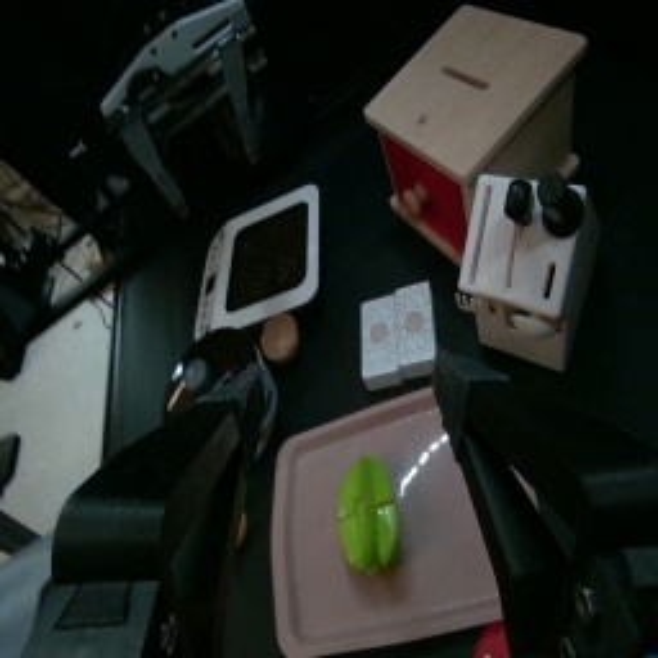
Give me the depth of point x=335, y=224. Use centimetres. 56.3 cm.
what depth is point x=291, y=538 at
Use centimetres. 37.4 cm.
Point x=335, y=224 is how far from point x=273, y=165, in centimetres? 17.1 cm.
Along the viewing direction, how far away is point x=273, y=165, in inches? 26.2 in.
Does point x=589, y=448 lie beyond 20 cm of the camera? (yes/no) No.
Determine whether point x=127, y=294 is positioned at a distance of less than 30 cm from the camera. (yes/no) No.
